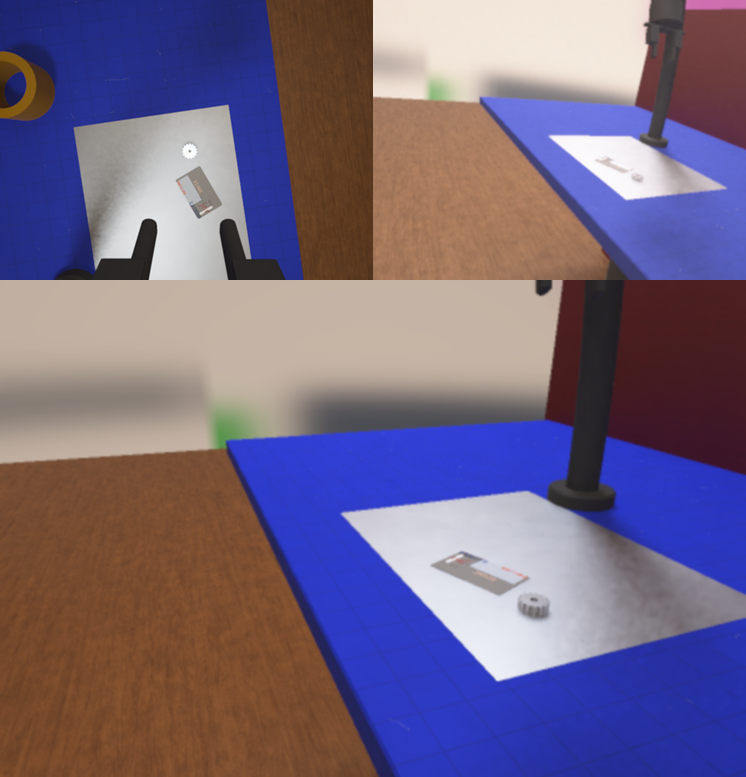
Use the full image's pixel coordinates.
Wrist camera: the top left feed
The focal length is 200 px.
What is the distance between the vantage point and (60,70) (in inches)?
14.39

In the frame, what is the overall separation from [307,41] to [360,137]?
0.72 m

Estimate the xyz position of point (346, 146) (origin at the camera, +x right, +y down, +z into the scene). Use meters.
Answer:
(1.053, 0.044, 1.301)

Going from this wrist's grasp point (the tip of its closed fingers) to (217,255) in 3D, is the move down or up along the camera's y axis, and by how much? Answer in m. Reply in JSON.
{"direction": "down", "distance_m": 0.169}

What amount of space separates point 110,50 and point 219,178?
0.31m

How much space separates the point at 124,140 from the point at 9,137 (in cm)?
20.9

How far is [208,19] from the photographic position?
374 millimetres

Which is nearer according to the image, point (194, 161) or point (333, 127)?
point (194, 161)

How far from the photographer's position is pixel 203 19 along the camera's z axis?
37.4 cm

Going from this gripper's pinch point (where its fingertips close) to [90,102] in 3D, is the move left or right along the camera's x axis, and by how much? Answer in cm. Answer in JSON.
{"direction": "left", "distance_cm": 17.9}

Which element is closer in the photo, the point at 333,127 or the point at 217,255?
the point at 217,255

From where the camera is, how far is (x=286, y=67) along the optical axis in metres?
1.29

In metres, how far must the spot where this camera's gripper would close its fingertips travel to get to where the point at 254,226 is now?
0.31

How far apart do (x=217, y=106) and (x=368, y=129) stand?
1472 mm

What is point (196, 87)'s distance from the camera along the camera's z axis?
0.37 metres

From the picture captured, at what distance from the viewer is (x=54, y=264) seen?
1.200 feet

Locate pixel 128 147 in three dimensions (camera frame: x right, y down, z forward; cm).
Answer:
(-10.8, 1.4, 36.9)

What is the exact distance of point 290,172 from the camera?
1.29 metres

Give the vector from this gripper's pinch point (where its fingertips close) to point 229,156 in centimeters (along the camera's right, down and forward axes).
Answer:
(8.0, -2.0, 25.9)

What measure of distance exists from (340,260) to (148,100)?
1671 millimetres

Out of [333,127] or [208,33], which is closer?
[208,33]

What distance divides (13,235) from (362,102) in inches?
71.07

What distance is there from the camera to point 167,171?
0.37 meters

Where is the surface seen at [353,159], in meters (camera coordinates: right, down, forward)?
(1.097, 0.129, 1.303)

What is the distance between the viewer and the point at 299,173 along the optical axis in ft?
4.24
